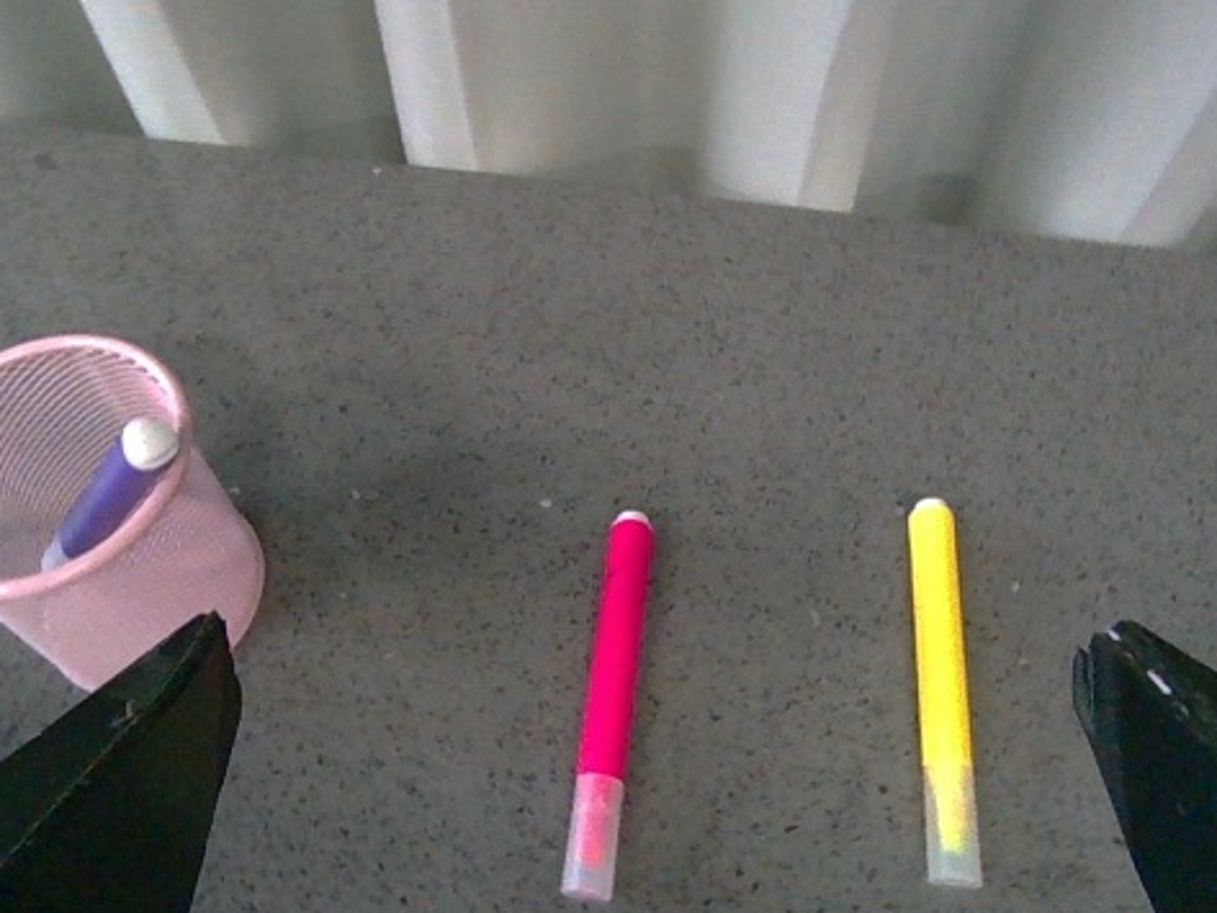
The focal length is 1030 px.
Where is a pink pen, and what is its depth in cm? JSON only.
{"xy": [603, 741], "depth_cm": 32.8}
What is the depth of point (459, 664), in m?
0.358
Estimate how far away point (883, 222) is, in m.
0.475
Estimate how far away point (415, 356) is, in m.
0.440
